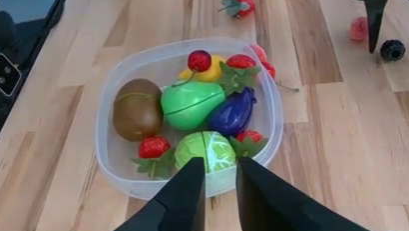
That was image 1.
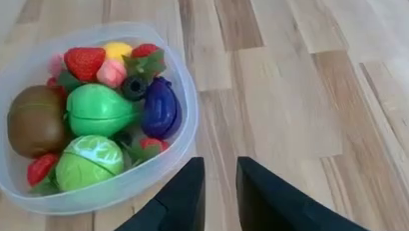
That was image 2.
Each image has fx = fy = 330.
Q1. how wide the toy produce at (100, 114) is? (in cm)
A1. about 6.0 cm

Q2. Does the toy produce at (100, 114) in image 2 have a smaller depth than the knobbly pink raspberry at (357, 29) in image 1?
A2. yes

